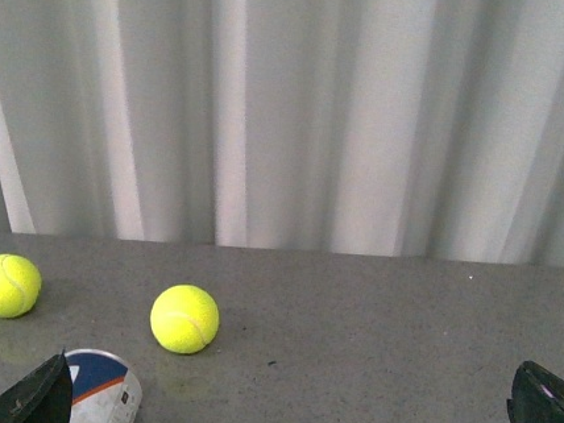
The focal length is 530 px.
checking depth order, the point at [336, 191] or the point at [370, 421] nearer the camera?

The point at [370, 421]

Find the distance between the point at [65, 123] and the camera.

67.3 cm

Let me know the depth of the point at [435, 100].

65.3 cm

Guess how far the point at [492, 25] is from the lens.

62.7 cm

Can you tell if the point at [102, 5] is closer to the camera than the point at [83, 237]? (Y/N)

Y

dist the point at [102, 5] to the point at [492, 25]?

43.6 cm

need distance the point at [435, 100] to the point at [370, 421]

38.9 cm

